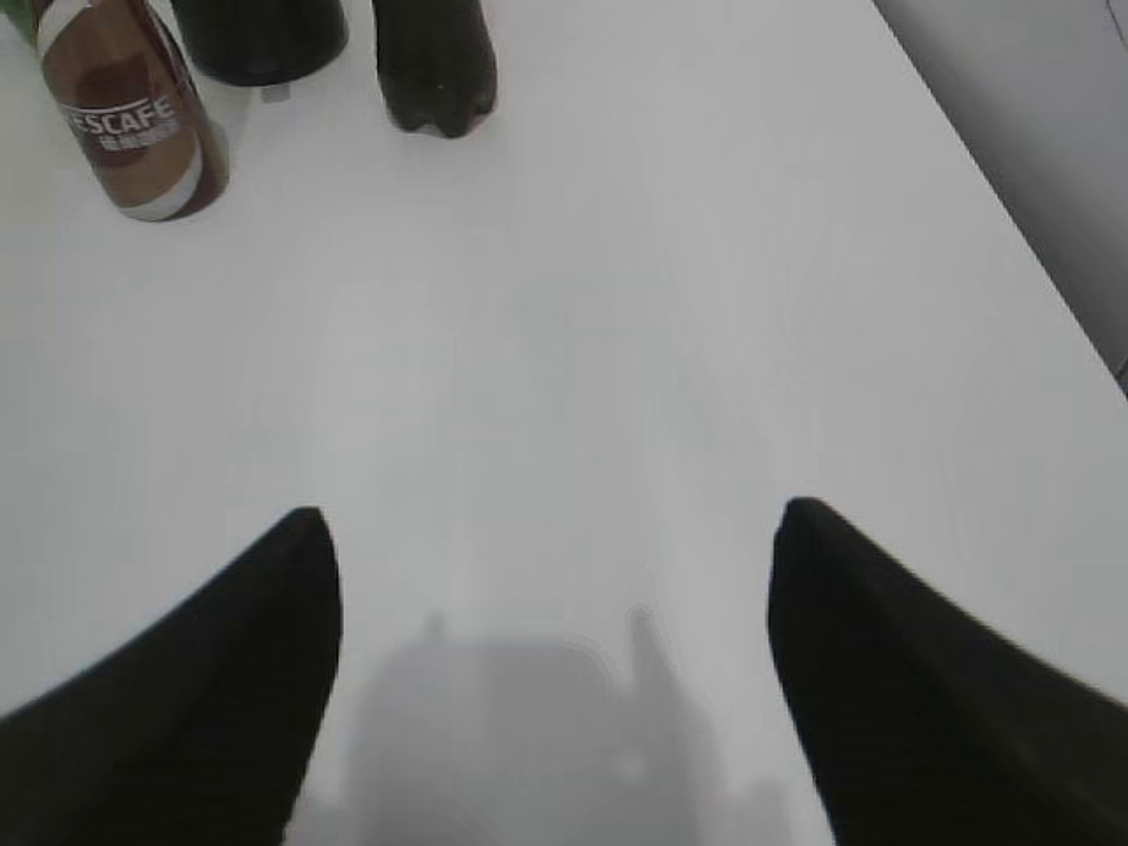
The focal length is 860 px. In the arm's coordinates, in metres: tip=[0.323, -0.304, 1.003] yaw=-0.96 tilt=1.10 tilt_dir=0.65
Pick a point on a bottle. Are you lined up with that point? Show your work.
Bottle: at (115, 71)
Going straight down, the gripper lands at: (593, 816)
Gap right in the image ≈ -0.163 m
Gap up in the image ≈ 0.240 m
Image right, in the arm's axes = (cos(yaw), sin(yaw)) = (cos(-0.96), sin(-0.96)) = (0.574, -0.819)
Image up, in the arm's axes = (-sin(yaw), cos(yaw)) = (0.819, 0.574)
Move = gap right × image right + gap up × image up = -0.163 × (0.574, -0.819) + 0.240 × (0.819, 0.574) = (0.103, 0.271) m
Goal = tip + move = (0.323, -0.304) + (0.103, 0.271) = (0.426, -0.033) m
Length of the move = √(0.103² + 0.271²) = 0.290 m
Lined up (within 0.02 m)? 0.290 ≥ 0.02, so no
